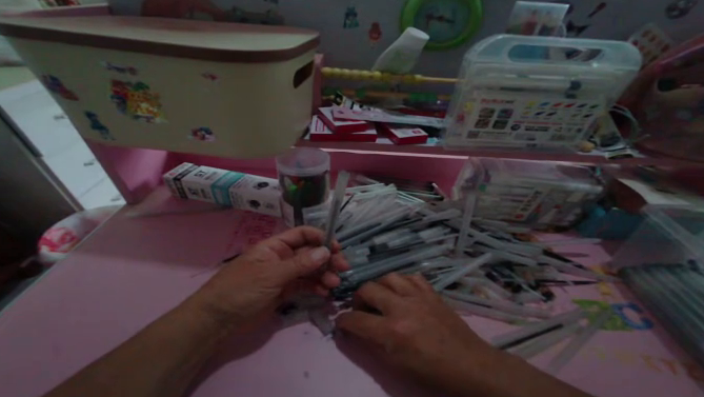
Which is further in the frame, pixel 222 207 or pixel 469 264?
pixel 222 207

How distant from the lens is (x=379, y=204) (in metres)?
0.41

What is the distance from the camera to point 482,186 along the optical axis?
410 mm

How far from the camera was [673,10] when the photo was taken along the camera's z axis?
0.32 metres

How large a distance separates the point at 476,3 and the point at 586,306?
1.482ft

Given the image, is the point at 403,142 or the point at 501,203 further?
the point at 501,203

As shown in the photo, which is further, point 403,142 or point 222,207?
point 222,207

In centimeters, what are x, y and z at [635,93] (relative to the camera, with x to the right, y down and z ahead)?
(34.7, -17.0, 36.9)

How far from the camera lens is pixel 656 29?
1.095 feet

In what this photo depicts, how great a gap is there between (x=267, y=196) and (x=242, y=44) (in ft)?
0.82

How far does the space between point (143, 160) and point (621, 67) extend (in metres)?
0.59

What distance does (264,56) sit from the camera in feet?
0.81

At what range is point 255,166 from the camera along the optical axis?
1.707 ft

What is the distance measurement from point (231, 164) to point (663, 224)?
1.790 ft

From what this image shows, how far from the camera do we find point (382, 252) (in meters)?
0.37

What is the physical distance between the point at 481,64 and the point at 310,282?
0.32m

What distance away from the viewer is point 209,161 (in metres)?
0.52

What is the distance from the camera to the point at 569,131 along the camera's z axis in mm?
340

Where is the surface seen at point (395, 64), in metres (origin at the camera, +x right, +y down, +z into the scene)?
(0.051, -0.207, 0.358)

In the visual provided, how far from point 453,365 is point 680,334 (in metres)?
0.26

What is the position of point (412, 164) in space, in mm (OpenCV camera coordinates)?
(103, -79, 547)
